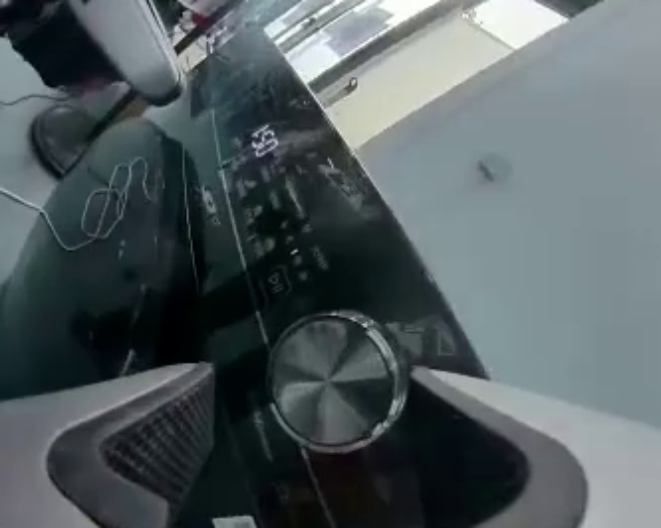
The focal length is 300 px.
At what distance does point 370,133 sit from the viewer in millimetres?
1564

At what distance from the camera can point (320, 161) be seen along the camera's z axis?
0.182 m

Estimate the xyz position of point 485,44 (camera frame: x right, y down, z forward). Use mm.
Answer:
(968, -1295, 1425)

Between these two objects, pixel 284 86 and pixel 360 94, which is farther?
pixel 360 94

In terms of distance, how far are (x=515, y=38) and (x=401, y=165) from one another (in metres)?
1.343

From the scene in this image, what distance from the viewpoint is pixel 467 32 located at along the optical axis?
150.7 cm

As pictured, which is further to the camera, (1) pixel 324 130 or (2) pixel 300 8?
(2) pixel 300 8

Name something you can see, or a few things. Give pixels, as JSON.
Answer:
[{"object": "dial", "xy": [340, 382]}]

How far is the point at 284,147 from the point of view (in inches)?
7.87

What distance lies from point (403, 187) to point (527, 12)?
68.21 inches

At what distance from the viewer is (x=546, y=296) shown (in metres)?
0.735

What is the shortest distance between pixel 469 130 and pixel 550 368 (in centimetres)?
80.3

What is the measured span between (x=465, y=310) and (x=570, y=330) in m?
0.292

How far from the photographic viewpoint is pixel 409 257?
14.2 cm

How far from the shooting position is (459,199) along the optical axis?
3.008 feet

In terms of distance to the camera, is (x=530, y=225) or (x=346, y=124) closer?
(x=530, y=225)

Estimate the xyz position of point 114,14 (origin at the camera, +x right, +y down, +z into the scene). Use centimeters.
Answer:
(-9.3, -10.5, 8.3)

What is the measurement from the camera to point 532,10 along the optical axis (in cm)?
135.3
